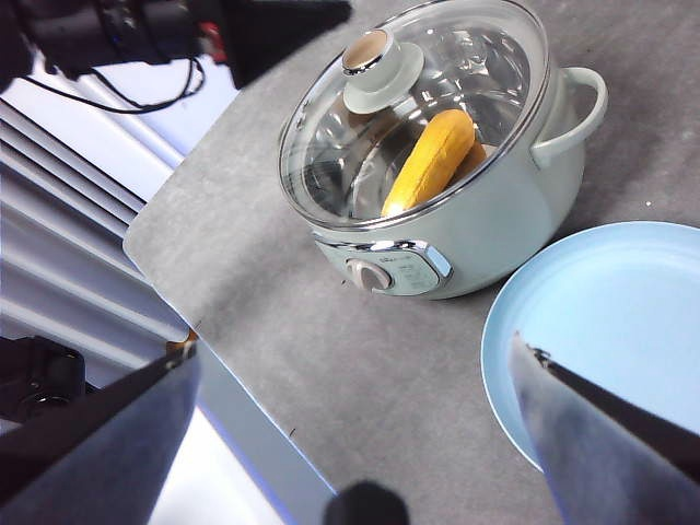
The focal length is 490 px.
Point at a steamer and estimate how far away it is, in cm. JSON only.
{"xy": [481, 230], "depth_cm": 36.1}
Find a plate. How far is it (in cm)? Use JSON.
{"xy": [613, 317], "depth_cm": 36.2}
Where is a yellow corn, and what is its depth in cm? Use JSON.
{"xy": [429, 163], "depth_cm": 42.6}
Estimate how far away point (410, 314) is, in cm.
46.2
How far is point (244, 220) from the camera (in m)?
0.672
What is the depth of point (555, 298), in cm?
39.2
